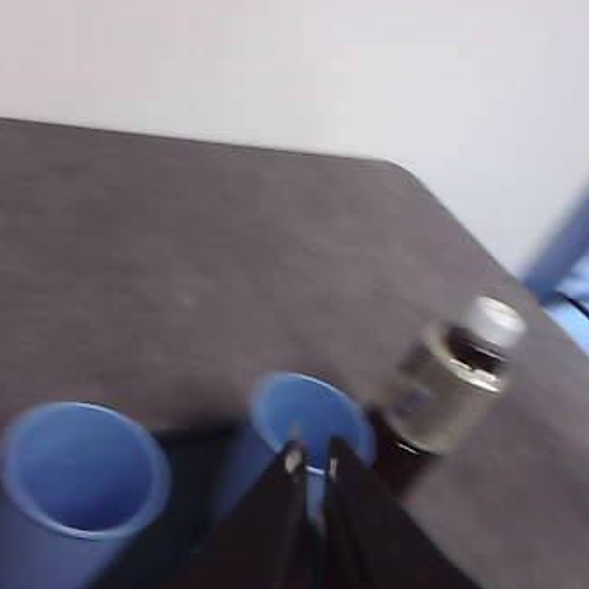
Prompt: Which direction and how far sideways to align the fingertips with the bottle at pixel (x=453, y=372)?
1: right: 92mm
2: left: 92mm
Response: 1

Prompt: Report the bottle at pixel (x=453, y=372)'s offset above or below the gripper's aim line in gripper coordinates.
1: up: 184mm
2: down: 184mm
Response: 2

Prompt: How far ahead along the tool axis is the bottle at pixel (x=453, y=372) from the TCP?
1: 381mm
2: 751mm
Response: 1

